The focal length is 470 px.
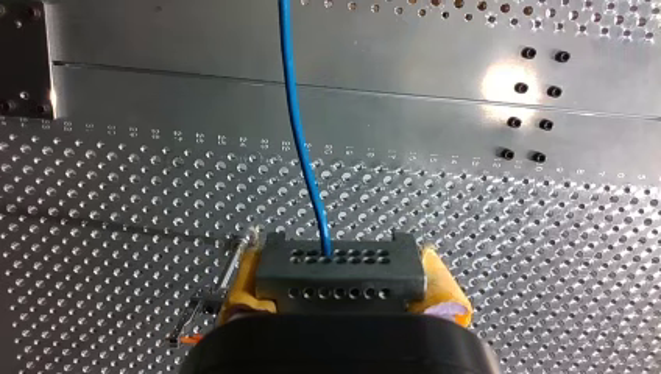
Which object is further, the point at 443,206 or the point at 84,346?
the point at 84,346

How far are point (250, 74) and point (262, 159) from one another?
0.257ft

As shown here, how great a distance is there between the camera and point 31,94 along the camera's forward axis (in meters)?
0.418

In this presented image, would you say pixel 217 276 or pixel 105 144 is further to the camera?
pixel 217 276

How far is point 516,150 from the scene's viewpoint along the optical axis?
441mm

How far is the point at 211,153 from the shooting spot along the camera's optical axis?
0.442 m

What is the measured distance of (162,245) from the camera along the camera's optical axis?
468 mm

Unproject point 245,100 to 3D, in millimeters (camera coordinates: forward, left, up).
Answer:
(425, 79, 90)

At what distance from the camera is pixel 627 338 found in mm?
506

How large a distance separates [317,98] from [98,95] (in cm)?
19.6

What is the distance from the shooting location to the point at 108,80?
0.419 meters

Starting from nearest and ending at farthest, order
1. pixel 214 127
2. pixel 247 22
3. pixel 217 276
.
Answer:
pixel 247 22
pixel 214 127
pixel 217 276

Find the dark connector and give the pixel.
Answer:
(340, 268)

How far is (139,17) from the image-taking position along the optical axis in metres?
0.403

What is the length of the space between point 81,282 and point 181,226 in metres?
0.123

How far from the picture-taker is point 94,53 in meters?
0.411

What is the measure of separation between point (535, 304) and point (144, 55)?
452 mm

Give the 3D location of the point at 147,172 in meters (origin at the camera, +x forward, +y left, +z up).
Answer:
(0.444, 0.175, 0.026)
